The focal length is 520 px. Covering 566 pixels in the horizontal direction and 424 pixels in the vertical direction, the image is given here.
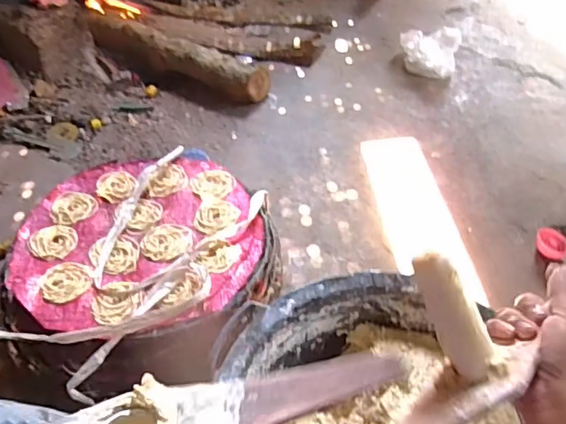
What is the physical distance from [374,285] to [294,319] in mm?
123

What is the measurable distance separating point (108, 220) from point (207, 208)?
15.8 centimetres

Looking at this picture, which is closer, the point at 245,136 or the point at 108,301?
the point at 108,301

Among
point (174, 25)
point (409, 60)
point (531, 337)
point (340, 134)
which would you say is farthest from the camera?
point (174, 25)

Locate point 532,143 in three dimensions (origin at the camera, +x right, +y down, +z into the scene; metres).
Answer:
(0.558, -0.152, 1.169)

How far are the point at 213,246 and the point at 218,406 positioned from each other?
512 millimetres

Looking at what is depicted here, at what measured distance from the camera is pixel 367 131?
1168mm

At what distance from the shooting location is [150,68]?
4.364 feet

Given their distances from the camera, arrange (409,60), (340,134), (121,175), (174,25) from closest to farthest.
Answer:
(121,175)
(340,134)
(409,60)
(174,25)

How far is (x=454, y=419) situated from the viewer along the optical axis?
35.9cm

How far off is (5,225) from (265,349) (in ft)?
2.15

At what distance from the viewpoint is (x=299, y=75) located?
4.452ft

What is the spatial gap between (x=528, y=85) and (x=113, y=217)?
1048 millimetres

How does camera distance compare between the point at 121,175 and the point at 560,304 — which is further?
the point at 121,175

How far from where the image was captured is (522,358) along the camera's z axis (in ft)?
1.27

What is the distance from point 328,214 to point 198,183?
0.28 meters

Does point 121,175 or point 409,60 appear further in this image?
point 409,60

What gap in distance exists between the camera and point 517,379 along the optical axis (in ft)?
1.22

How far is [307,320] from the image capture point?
74.3cm

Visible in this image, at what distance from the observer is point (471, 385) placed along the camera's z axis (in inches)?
15.15

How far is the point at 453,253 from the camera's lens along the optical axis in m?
0.99

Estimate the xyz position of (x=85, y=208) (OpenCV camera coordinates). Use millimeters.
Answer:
(-324, -5, 857)

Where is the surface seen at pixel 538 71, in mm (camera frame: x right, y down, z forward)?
(650, -356, 1328)
